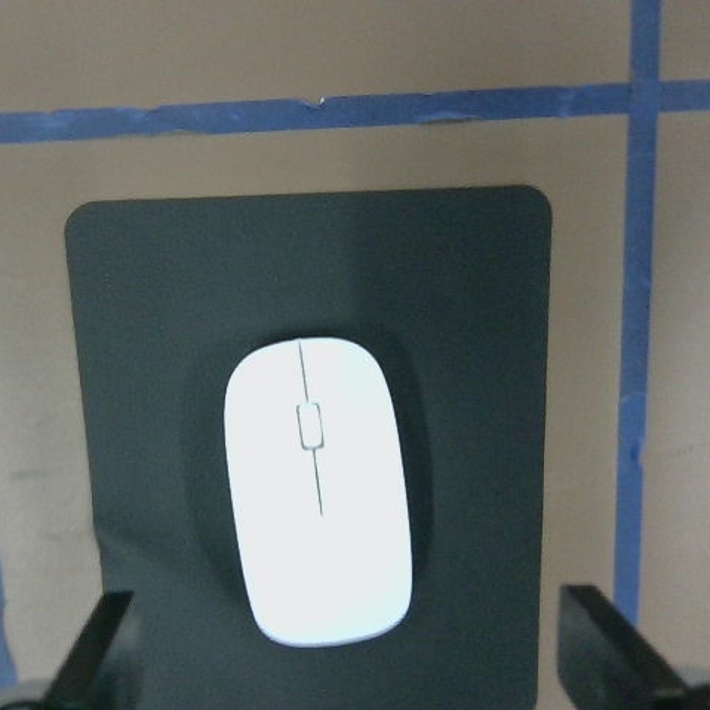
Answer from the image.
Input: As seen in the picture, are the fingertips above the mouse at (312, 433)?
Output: No.
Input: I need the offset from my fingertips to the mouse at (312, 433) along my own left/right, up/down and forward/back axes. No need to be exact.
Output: 1 centimetre left, 2 centimetres up, 7 centimetres forward.
